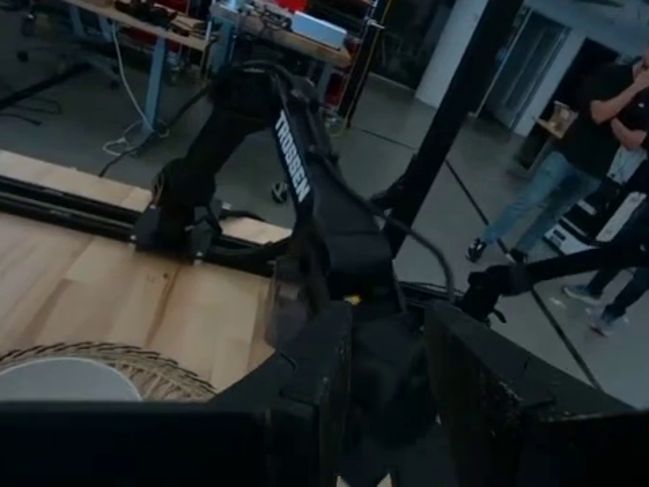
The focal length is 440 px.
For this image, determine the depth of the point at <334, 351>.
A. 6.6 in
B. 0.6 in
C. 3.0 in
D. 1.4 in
C. 3.0 in
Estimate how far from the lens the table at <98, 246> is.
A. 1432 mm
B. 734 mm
B. 734 mm
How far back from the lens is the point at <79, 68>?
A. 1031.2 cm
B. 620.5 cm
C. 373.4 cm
C. 373.4 cm
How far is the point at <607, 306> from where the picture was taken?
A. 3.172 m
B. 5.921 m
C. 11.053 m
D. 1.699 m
A. 3.172 m
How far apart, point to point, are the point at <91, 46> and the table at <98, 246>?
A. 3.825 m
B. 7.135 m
A. 3.825 m
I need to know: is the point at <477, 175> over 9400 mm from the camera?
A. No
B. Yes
A. No
